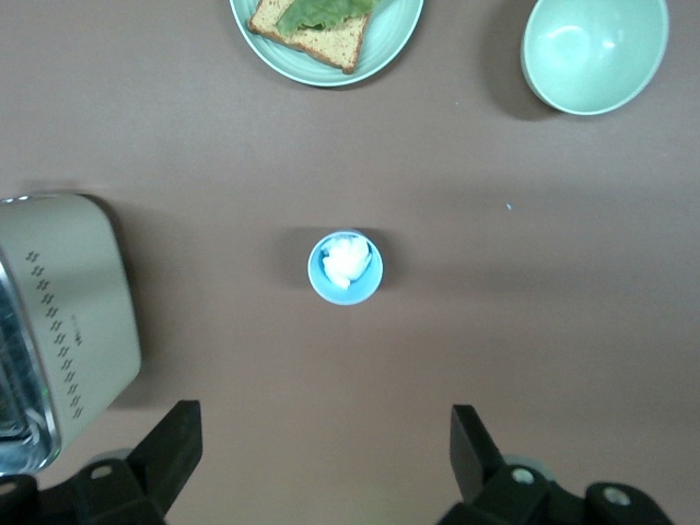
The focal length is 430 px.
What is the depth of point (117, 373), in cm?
48.3
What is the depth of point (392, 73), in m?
0.464
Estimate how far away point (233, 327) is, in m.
0.543
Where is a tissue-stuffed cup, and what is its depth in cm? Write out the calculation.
Position in the image: (346, 267)
Endpoints: (319, 241), (371, 294)
Size in the image = √((371 − 319)² + (294 − 241)²) = 74 px
Actual size ≈ 8.3 cm
Distance from the camera = focal length × actual size / size in the image = 430 × 8.3 / 74 = 48.2 cm
